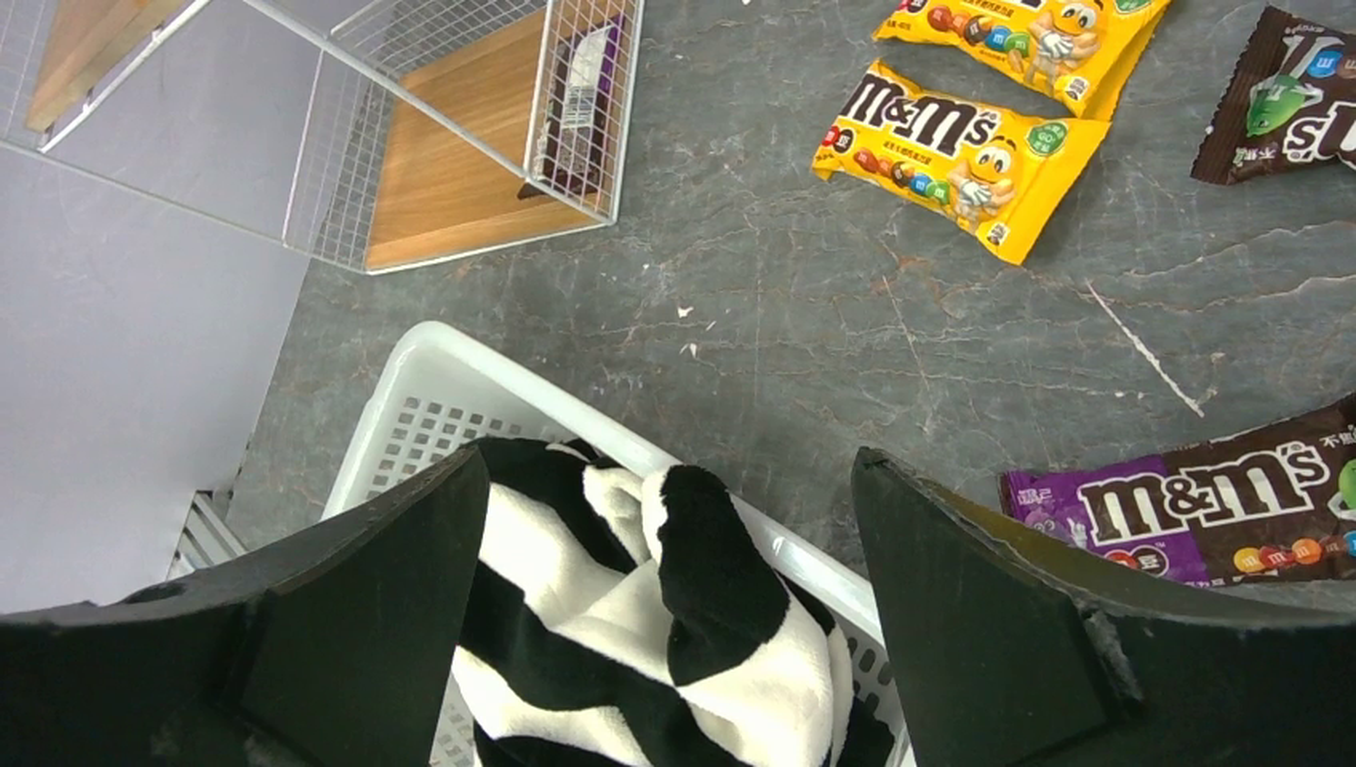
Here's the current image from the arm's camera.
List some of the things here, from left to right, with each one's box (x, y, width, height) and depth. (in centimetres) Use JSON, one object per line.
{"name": "white wire rack", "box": [37, 0, 176, 153], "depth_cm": 32.0}
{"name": "white wire rack", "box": [245, 0, 398, 272], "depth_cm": 45.4}
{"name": "white plastic basket", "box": [323, 323, 590, 444], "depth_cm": 41.2}
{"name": "black and white cloth", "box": [453, 439, 439, 328], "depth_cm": 29.6}
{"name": "yellow M&M's bag", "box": [811, 61, 299, 203], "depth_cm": 30.0}
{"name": "purple brown M&M's bag", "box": [1001, 395, 355, 191], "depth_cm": 22.6}
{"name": "purple brown M&M's bag", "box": [1191, 6, 165, 178], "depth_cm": 24.2}

